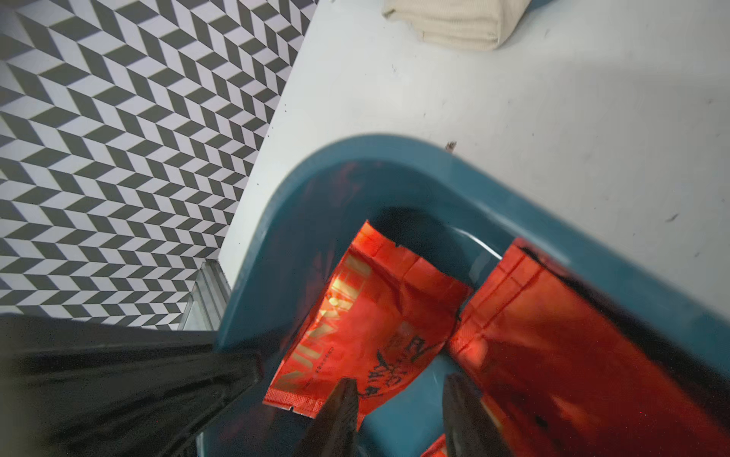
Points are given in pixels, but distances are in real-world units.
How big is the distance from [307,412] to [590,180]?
0.659 feet

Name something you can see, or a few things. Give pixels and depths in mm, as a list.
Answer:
- cloth (458, 19): 191 mm

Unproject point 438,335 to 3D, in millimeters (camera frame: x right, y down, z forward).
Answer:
(29, 44, 121)

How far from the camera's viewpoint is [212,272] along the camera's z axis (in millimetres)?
461

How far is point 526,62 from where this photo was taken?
0.593 feet

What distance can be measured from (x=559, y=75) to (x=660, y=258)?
11.8cm

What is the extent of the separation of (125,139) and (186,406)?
0.414 metres

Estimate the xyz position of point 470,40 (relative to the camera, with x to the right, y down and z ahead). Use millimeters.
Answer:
(74, -143, 201)

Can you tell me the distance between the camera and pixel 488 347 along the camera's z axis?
0.111m

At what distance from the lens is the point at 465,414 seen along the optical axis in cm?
6.9

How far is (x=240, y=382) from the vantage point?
11.0cm

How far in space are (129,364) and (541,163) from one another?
22.6 cm

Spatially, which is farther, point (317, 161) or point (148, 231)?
point (148, 231)

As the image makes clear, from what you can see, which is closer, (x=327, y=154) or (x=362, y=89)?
(x=327, y=154)

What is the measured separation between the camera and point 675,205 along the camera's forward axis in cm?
13.0

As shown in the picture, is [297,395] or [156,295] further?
[156,295]

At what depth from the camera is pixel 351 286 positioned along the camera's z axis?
110mm

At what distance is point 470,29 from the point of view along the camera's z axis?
191 mm
